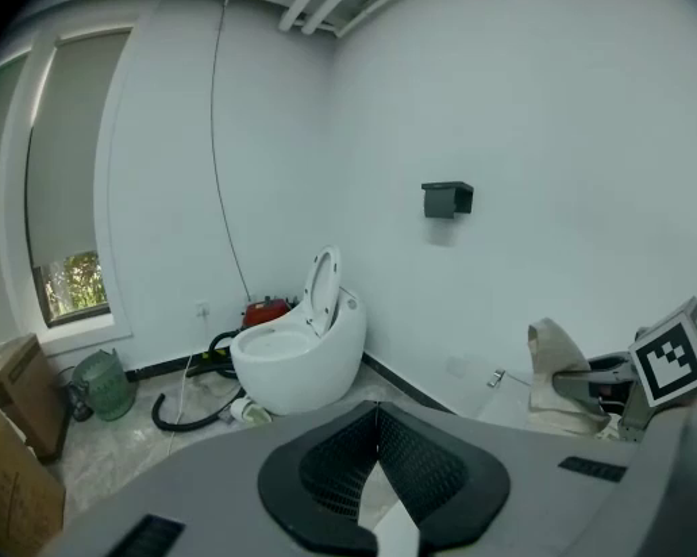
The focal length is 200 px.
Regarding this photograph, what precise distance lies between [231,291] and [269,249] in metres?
0.411

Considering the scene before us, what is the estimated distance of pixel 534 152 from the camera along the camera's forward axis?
1.561 ft

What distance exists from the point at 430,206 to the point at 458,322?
0.513 m

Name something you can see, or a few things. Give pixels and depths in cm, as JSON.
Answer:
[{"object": "cloth", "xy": [559, 360], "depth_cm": 16.9}]

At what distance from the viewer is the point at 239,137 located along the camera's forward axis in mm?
1215

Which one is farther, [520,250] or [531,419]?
[520,250]

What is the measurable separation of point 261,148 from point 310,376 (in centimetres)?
150.8

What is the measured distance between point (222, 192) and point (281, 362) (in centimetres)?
118.0

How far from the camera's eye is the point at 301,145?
4.735ft

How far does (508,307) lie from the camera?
61.8 centimetres

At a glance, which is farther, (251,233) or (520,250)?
(251,233)

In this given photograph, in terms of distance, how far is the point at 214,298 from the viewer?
1.353m

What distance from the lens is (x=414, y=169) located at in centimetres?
89.8

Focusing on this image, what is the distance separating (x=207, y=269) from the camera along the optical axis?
130.0 centimetres

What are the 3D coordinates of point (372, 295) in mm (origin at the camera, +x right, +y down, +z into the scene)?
(146, 105, 1257)

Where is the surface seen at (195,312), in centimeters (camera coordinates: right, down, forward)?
(-109.5, 22.1, 128.8)

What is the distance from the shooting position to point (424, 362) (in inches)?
38.23

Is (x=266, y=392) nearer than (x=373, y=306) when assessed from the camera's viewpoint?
Yes
